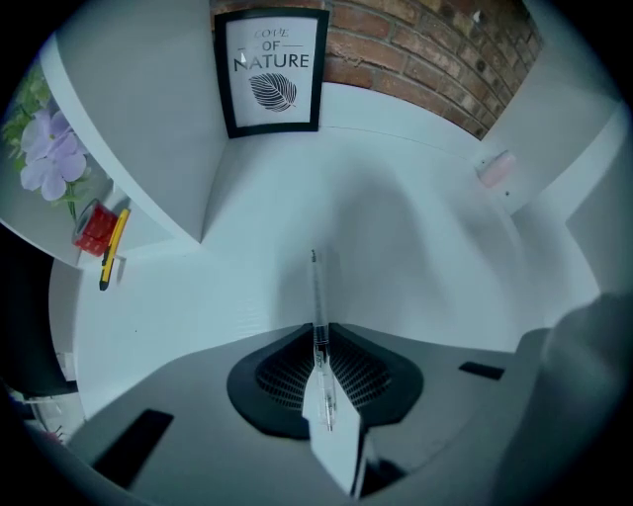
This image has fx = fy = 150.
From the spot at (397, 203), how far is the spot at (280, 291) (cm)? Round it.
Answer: about 16 cm
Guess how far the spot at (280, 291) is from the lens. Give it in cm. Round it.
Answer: about 11 cm
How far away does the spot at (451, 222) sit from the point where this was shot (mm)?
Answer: about 173 mm
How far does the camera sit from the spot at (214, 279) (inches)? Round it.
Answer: about 4 in
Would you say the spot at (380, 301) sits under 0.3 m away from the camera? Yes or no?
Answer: yes
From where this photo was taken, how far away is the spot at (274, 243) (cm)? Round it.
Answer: about 13 cm
